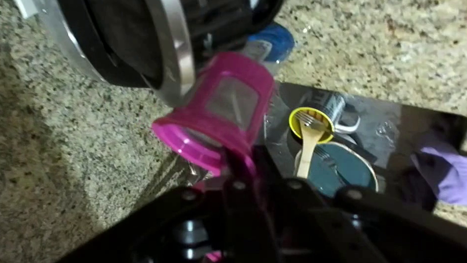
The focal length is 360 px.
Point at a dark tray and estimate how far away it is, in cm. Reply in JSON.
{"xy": [432, 128], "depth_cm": 59.9}
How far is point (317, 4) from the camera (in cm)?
51.5
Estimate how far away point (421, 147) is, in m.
0.588
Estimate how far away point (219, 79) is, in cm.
16.9
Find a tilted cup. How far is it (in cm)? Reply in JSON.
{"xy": [205, 114], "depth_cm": 15.6}
